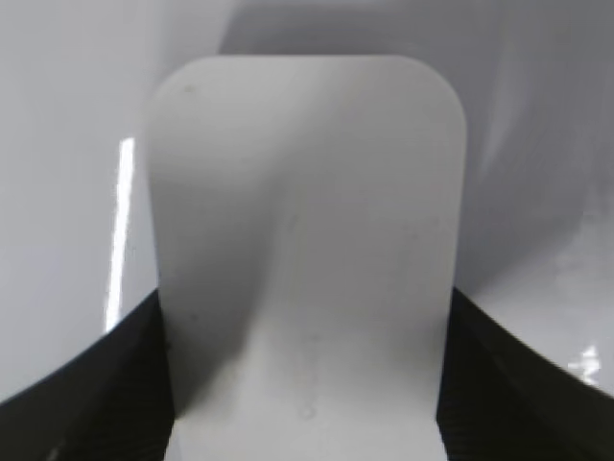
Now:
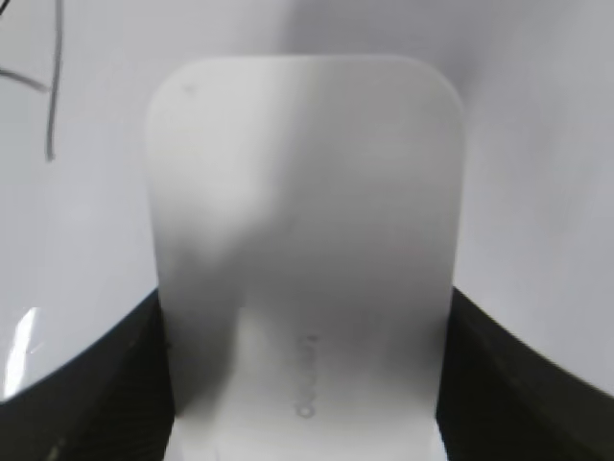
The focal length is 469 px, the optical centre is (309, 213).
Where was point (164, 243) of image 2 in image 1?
moved
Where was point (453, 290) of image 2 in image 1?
on the gripper
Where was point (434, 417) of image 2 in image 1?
moved
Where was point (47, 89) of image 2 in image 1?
out of view
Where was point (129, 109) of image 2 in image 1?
out of view
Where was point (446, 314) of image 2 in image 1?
on the gripper
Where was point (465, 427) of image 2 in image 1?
on the gripper
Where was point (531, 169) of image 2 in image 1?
out of view
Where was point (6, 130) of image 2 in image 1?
out of view
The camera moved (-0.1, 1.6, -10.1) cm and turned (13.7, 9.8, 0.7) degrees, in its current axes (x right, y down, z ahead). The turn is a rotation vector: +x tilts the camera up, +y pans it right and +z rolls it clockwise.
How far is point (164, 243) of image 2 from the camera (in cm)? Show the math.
Match in image 1: it moved, so can't triangulate
Depth: about 9.6 cm
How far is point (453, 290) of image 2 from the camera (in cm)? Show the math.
Match in image 1: it moves with the camera, so can't triangulate
Depth: about 10.8 cm
